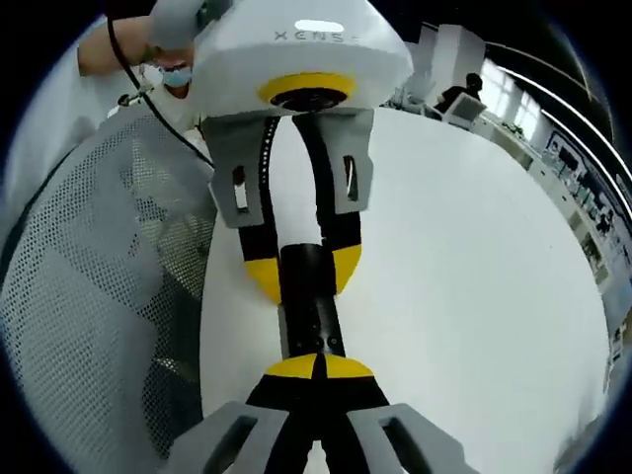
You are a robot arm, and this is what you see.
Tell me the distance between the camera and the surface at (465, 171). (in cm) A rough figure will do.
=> around 34 cm
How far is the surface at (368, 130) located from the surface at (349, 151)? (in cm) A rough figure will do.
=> around 2 cm
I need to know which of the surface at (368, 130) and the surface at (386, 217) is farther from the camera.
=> the surface at (386, 217)
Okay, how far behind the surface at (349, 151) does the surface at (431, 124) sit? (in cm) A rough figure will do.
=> around 42 cm
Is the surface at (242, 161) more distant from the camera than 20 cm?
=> no
